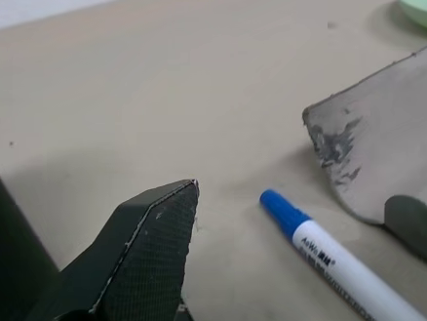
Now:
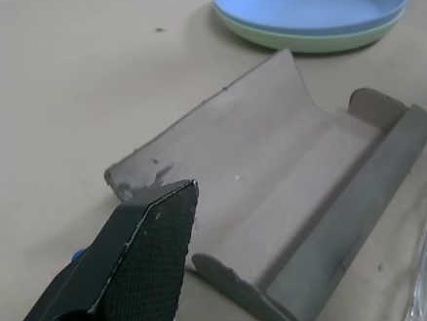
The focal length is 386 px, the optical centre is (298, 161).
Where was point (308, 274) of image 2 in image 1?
out of view
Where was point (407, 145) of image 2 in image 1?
out of view
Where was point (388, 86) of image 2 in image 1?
out of view
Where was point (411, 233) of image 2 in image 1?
out of view
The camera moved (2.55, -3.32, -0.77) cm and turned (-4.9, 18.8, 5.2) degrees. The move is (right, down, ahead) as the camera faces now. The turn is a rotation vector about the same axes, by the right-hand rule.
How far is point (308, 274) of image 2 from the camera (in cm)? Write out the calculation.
In image 1: out of view, so can't triangulate
Estimated depth ~ 15.1 cm
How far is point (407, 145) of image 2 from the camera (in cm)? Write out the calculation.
In image 1: out of view, so can't triangulate
Estimated depth ~ 21.4 cm
